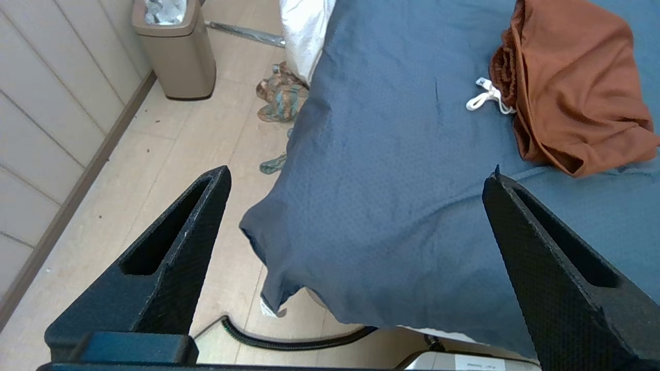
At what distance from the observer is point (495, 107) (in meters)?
0.469

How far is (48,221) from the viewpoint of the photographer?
0.728 metres

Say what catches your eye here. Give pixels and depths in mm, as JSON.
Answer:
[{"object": "rust-brown garment", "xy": [572, 87], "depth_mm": 449}, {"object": "brown waste bin", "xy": [176, 49], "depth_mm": 938}]

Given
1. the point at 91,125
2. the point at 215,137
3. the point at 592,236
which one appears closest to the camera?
the point at 592,236

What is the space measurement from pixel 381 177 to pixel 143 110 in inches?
36.12

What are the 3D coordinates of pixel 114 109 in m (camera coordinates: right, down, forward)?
(-0.571, -0.216, 0.873)

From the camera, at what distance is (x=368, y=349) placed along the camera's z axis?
0.857 metres

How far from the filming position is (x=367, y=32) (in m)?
0.515

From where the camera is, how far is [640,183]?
42.8cm

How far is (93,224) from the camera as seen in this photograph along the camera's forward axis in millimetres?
844

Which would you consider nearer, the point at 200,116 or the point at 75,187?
the point at 75,187

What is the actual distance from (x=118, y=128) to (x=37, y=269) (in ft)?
1.299

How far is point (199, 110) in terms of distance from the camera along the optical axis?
1084 mm

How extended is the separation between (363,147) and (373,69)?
13.5cm

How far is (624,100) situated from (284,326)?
2.673ft

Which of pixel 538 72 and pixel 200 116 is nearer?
pixel 538 72

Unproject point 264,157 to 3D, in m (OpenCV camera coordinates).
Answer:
(-0.214, -0.108, 1.080)

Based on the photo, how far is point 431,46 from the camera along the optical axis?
519 mm
